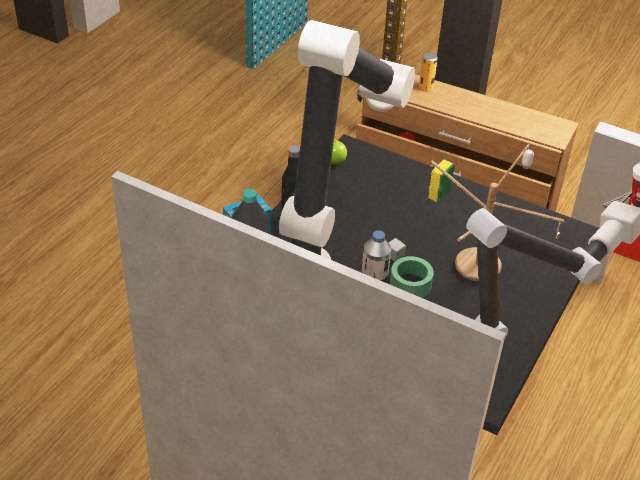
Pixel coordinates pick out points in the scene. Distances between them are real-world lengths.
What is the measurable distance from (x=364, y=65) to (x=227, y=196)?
188.9 centimetres

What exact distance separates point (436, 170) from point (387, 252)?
0.779 feet

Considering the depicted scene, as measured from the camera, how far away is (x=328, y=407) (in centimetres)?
203.5

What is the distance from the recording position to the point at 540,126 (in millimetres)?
3494

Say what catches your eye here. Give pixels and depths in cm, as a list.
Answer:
- bottle (377, 257): 241.2 cm

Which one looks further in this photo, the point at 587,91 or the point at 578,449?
the point at 587,91

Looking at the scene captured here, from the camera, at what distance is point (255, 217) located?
2248mm

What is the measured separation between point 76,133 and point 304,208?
2.252 metres

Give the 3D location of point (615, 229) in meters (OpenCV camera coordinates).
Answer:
(0.635, -0.023, 2.154)

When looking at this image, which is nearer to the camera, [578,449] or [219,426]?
[219,426]

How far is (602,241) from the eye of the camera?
2.131 m

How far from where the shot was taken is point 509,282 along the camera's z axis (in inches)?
98.42

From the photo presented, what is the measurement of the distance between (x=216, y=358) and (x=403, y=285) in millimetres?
526

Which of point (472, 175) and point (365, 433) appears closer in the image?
point (365, 433)

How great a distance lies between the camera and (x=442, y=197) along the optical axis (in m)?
2.504

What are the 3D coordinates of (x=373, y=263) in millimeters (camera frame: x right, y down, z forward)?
(129, 57, 2427)

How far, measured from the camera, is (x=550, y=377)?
340.9 cm

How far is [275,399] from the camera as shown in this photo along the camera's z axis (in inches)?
83.31
